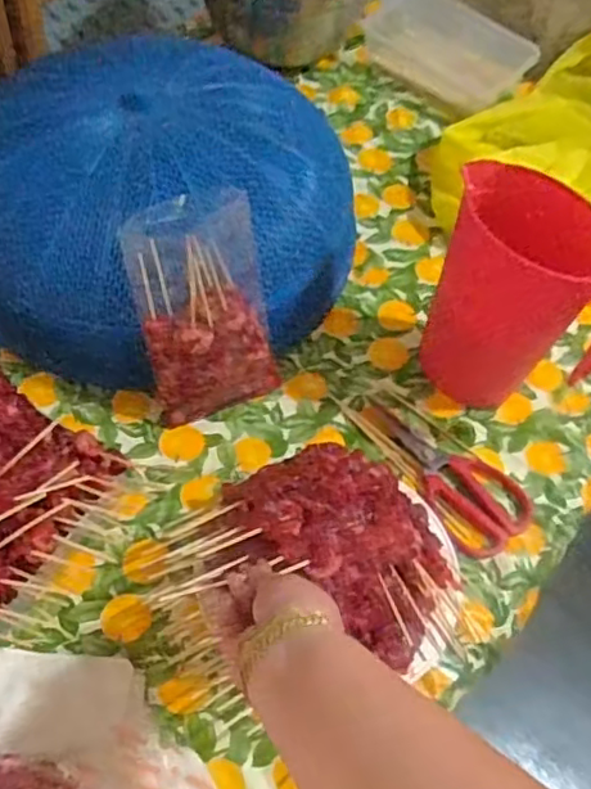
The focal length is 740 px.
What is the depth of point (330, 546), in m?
0.612
